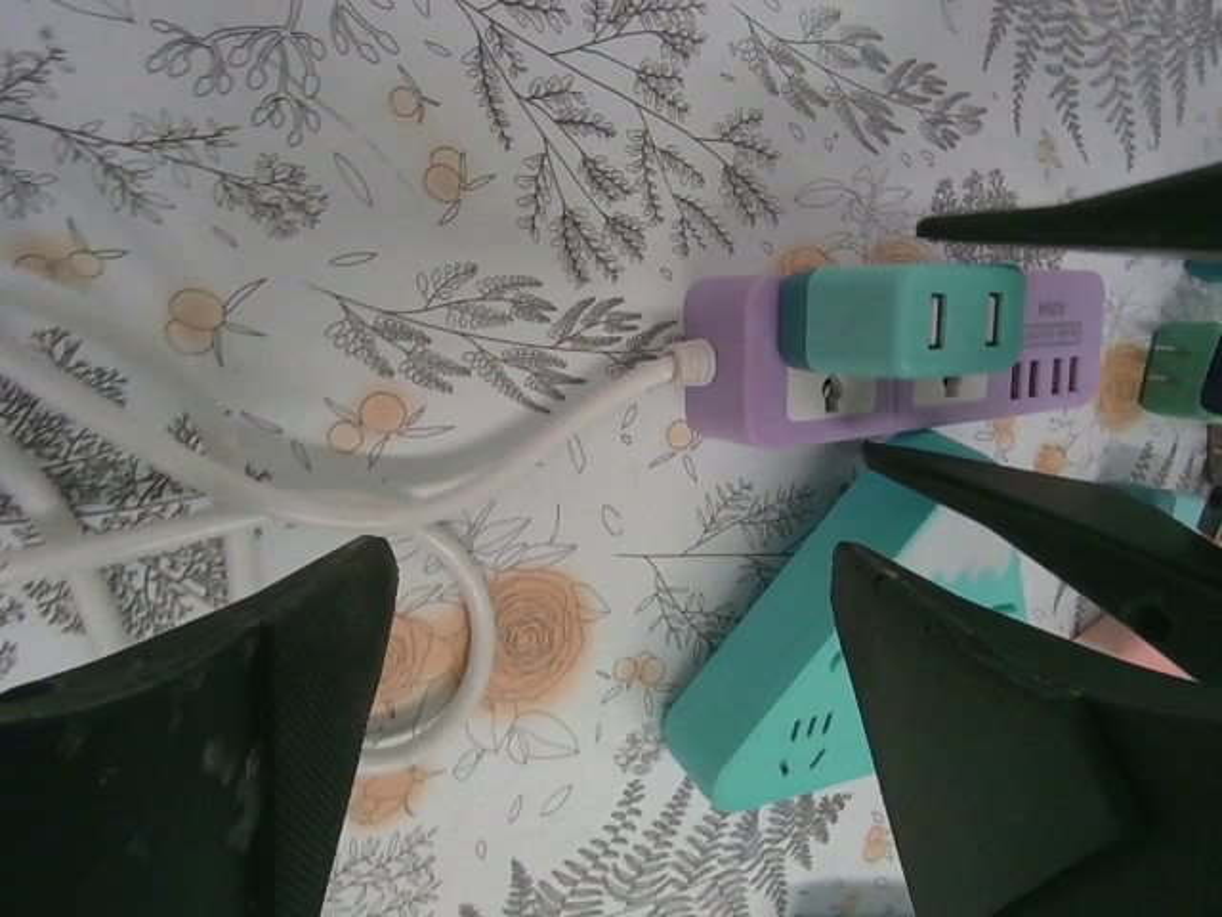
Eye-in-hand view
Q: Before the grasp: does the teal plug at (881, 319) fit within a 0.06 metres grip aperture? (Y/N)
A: Y.
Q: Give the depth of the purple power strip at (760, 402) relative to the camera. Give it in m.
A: 0.207 metres.
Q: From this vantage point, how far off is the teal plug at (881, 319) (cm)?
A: 16.9 centimetres.
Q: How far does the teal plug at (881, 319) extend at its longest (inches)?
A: 2.3 inches.
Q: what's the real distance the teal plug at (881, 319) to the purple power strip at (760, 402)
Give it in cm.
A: 4.5 centimetres.
